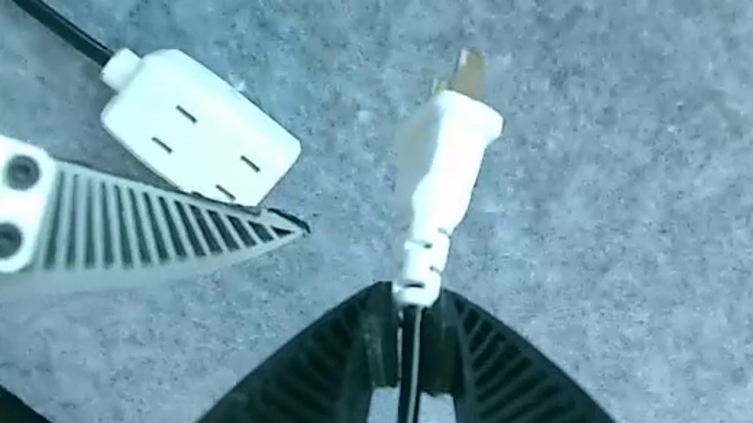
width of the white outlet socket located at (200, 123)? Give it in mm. 33 mm
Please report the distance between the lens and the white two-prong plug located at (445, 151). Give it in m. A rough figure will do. 0.12 m
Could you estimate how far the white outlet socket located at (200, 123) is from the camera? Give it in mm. 186 mm
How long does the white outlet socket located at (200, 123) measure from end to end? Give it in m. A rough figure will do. 0.06 m
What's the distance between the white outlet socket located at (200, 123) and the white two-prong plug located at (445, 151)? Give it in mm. 96 mm
